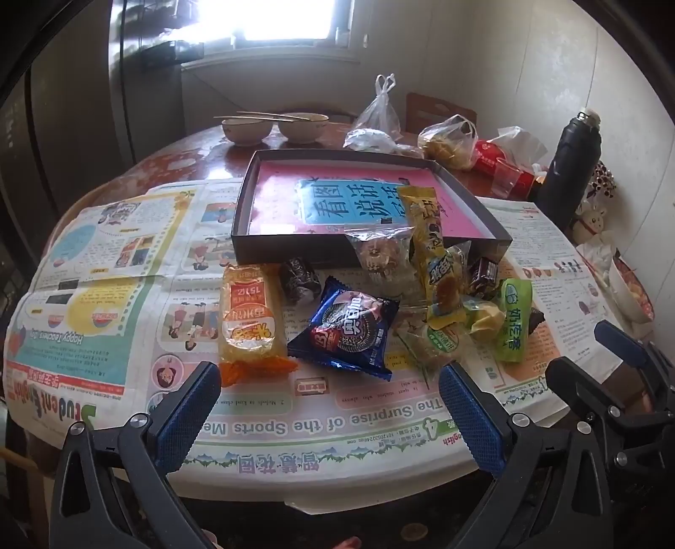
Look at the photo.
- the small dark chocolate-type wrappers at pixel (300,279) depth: 19.5 cm
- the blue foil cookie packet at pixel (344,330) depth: 16.7 cm
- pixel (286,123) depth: 45.2 cm
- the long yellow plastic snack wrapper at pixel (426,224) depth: 18.3 cm
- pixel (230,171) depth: 38.0 cm
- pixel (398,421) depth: 15.1 cm
